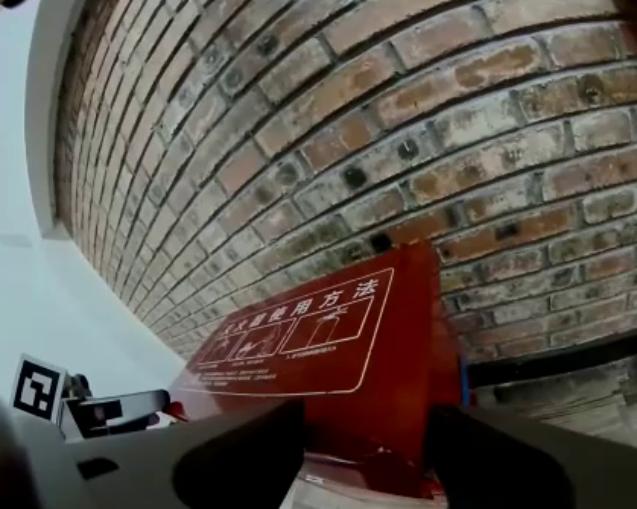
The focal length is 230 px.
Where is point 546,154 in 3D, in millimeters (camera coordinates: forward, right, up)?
(200, 283, 145)

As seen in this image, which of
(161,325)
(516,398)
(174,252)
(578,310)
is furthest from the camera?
(161,325)

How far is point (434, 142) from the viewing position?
0.872ft

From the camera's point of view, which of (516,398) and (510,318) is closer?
(510,318)

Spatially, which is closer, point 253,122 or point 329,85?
point 329,85

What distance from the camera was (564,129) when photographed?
174 millimetres

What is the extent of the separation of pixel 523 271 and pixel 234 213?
1.789 ft

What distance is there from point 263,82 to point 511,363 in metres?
0.748

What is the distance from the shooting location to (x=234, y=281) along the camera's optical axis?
1.945 ft

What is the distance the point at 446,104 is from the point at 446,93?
1.3 cm

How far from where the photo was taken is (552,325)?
11.79 inches

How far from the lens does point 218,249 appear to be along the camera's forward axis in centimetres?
54.9

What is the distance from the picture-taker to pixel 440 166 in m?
0.277

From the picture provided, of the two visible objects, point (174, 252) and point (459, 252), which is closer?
point (459, 252)

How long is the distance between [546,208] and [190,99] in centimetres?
60.6

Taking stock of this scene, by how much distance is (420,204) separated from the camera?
31.5cm

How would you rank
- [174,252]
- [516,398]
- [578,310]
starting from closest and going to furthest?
[578,310]
[516,398]
[174,252]

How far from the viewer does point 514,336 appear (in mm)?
352

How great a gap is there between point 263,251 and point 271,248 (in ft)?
0.078

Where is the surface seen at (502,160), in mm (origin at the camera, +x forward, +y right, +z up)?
(234, 232, 134)

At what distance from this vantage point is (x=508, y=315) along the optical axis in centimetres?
33.6

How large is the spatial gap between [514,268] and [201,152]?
596 millimetres

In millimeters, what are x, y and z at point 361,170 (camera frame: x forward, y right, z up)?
(328, 59, 124)
